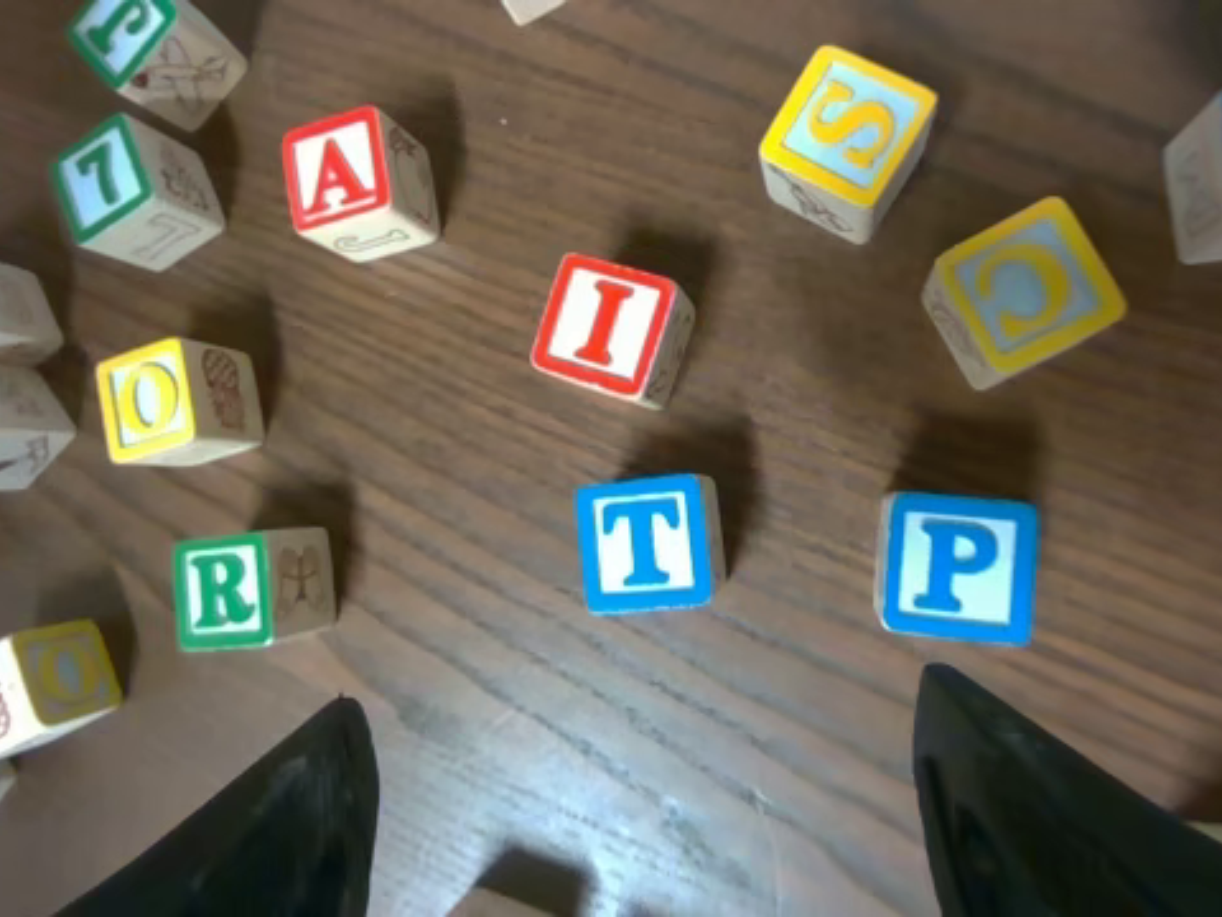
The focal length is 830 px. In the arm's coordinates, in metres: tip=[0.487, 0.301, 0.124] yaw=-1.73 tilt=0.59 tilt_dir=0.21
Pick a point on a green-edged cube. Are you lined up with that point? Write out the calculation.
Green-edged cube: at (253, 576)
Where the gripper would land: (734, 642)
Error right in the picture ≈ -0.123 m
Error up in the picture ≈ 0.017 m
Picture right, in the arm's axes = (cos(yaw), sin(yaw)) = (cos(-1.73), sin(-1.73)) = (-0.159, -0.987)
Picture up, in the arm's axes = (-sin(yaw), cos(yaw)) = (0.987, -0.159)
Move = error right · picture right + error up · picture up = -0.123 · (-0.159, -0.987) + 0.017 · (0.987, -0.159) = (0.036, 0.119) m
New position = tip + move = (0.487, 0.301) + (0.036, 0.119) = (0.523, 0.420) m
Length of the move = √(0.036² + 0.119²) = 0.124 m
Lined up (within 0.02 m)? 0.124 ≥ 0.02, so no
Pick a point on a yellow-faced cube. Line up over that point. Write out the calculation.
Yellow-faced cube: at (841, 151)
Where the gripper would land: (734, 642)
Error right in the picture ≈ 0.029 m
Error up in the picture ≈ 0.113 m
Picture right, in the arm's axes = (cos(yaw), sin(yaw)) = (cos(-1.73), sin(-1.73)) = (-0.159, -0.987)
Picture up, in the arm's axes = (-sin(yaw), cos(yaw)) = (0.987, -0.159)
Move = error right · picture right + error up · picture up = 0.029 · (-0.159, -0.987) + 0.113 · (0.987, -0.159) = (0.107, -0.047) m
New position = tip + move = (0.487, 0.301) + (0.107, -0.047) = (0.594, 0.254) m
Length of the move = √(0.107² + (-0.047)²) = 0.117 m
Lined up already (within 0.02 m)? 0.117 ≥ 0.02, so no
